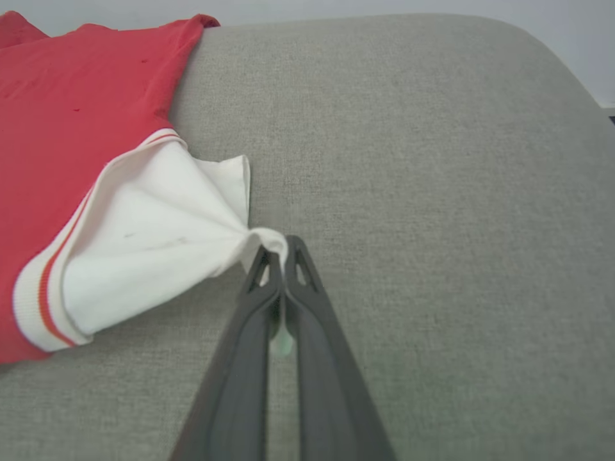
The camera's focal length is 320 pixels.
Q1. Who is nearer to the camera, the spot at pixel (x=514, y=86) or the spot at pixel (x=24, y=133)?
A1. The spot at pixel (x=24, y=133)

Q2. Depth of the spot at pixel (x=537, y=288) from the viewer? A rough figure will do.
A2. 16cm

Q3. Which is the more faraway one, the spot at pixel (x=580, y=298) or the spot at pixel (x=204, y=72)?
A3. The spot at pixel (x=204, y=72)

